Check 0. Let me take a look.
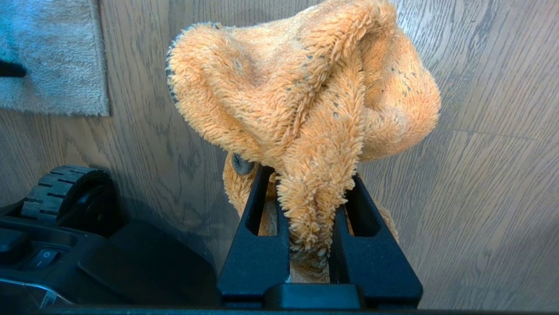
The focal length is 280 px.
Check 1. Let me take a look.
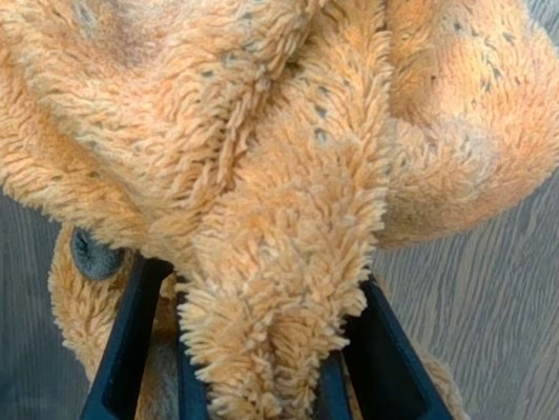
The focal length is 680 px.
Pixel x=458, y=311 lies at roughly 46.4 centimeters from the camera.
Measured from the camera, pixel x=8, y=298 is 44.6 centimeters away.
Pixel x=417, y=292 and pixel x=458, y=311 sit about 3.2 centimeters from each other.
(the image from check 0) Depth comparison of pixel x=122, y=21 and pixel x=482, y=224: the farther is pixel x=482, y=224.
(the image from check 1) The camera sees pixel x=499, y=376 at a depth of 48.9 centimeters.
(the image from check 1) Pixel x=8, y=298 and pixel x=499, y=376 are 34.5 centimeters apart.
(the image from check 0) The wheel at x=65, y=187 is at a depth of 38.7 centimeters.
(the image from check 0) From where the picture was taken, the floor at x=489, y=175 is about 43.5 centimeters away.
